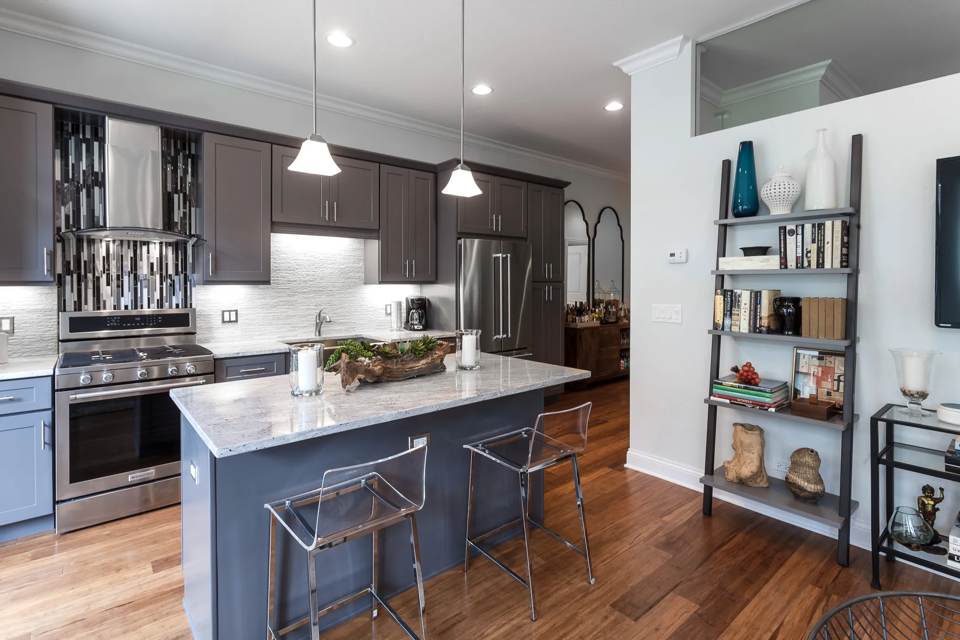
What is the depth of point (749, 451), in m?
2.770
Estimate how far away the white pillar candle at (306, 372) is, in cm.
199.5
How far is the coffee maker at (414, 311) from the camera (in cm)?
472.3
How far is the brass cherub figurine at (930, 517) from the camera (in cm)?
225.2
